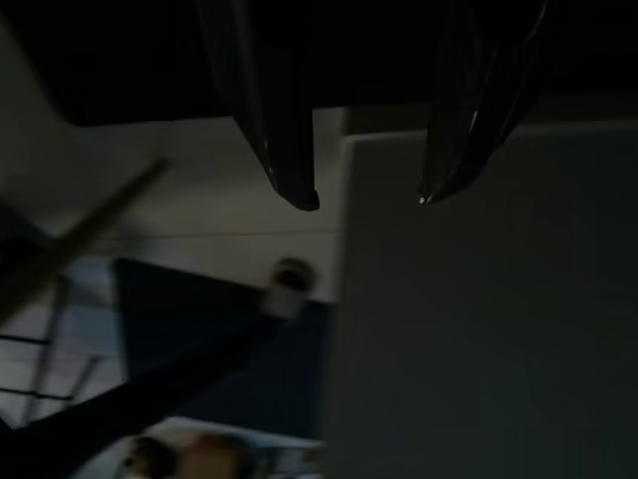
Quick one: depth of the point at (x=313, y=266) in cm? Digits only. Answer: 109
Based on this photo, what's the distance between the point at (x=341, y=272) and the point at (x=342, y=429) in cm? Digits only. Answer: 18
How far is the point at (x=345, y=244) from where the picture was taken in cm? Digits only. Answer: 56
